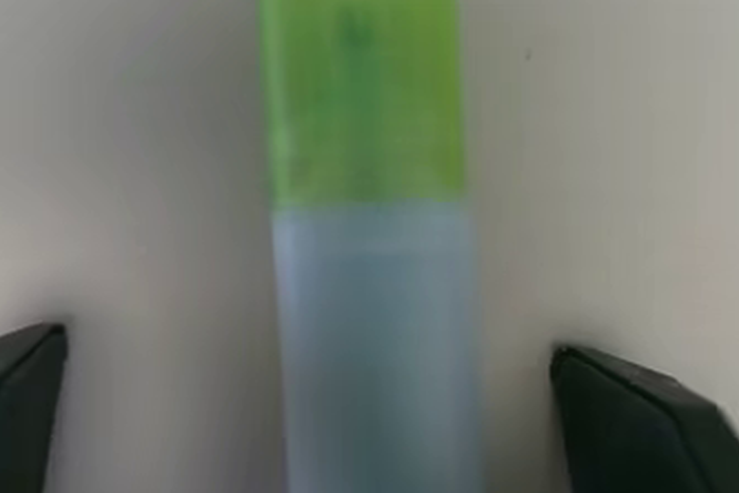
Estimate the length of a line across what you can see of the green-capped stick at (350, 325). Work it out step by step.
Actual size ~ 2.4 cm
Edges: (280, 330), (470, 318)
Size in the image = sqrt((470 - 280)**2 + (330 - 318)**2) = 190 px
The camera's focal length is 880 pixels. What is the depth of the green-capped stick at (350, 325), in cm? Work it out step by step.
Depth = focal length * actual size / size in the image = 880 * 2.4 / 190 = 11.1 cm
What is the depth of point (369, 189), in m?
0.107
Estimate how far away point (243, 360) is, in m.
0.120
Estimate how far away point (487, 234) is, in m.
0.120
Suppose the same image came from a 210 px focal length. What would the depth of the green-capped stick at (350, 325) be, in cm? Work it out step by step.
Depth = focal length * actual size / size in the image = 210 * 2.4 / 190 = 2.7 cm
